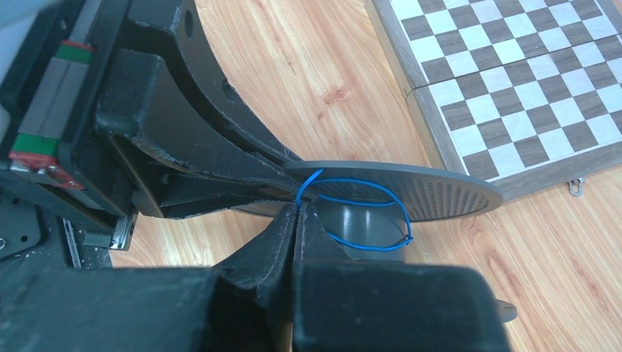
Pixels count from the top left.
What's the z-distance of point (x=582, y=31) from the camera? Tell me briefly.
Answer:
In this image, the depth of point (x=582, y=31) is roughly 37.4 cm.
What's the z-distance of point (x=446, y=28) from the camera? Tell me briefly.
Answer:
In this image, the depth of point (x=446, y=28) is roughly 36.6 cm.
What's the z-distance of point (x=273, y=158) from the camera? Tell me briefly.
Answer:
In this image, the depth of point (x=273, y=158) is roughly 14.2 cm.
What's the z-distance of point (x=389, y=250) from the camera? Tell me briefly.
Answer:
In this image, the depth of point (x=389, y=250) is roughly 18.4 cm.
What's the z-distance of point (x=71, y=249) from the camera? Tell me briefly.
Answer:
In this image, the depth of point (x=71, y=249) is roughly 31.5 cm.
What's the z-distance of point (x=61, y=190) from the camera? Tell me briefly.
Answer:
In this image, the depth of point (x=61, y=190) is roughly 8.3 cm.
